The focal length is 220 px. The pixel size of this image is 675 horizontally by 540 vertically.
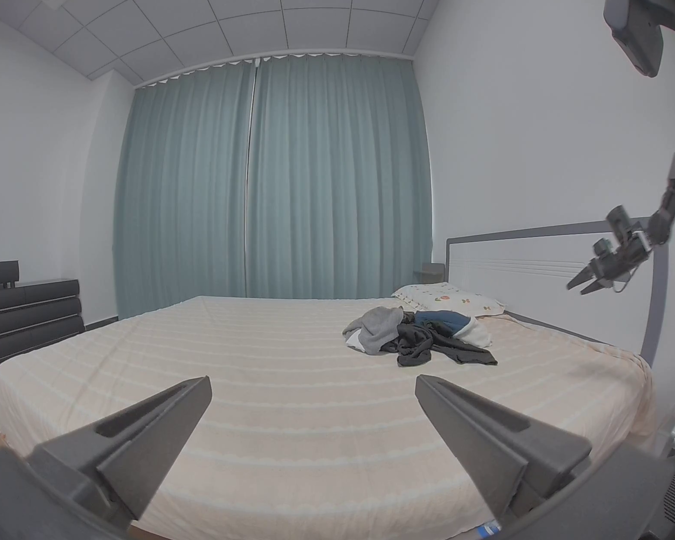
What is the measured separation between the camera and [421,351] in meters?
0.66

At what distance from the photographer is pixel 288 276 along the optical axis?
1879 mm

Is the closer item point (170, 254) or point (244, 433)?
point (244, 433)

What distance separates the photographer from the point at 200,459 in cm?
23.9

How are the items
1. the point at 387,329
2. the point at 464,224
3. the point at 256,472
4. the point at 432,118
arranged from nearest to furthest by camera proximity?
the point at 256,472, the point at 387,329, the point at 464,224, the point at 432,118

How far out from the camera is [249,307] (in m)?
1.28

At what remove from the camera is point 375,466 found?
273 mm

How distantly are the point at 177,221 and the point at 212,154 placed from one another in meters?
0.72

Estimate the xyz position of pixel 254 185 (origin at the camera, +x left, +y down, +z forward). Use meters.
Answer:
(0.722, -0.751, 1.810)

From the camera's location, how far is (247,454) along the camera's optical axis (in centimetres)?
27.3

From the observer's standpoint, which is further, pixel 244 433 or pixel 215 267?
pixel 215 267

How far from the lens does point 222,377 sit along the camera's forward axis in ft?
1.61

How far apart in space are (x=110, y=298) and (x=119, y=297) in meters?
0.11

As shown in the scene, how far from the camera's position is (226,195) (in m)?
1.79

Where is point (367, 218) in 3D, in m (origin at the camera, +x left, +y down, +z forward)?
(-0.260, -0.444, 1.918)

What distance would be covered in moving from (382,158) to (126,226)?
2702 mm

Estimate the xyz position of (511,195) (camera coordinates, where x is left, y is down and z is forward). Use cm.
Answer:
(-95.2, -39.4, 102.1)

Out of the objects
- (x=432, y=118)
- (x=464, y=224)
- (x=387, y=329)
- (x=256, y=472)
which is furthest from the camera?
(x=432, y=118)

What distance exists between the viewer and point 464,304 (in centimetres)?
107.7

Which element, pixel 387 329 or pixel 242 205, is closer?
pixel 387 329

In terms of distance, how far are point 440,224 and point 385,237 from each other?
1.622ft

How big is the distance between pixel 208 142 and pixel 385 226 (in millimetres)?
1852

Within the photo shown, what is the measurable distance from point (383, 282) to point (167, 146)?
2.56 meters
